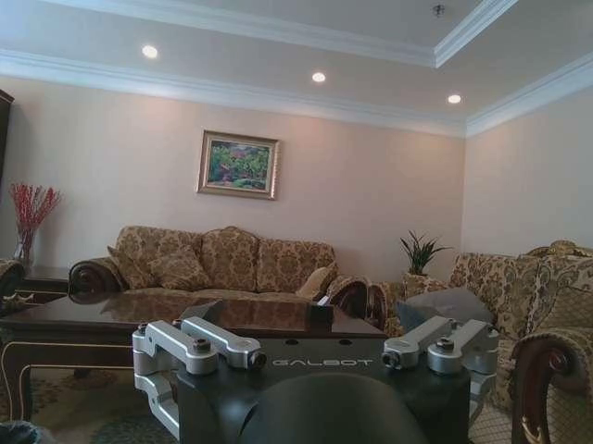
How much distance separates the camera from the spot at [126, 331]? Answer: 1.49 m
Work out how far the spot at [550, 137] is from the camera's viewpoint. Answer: 3.05 m
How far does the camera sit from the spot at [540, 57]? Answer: 2.81 m
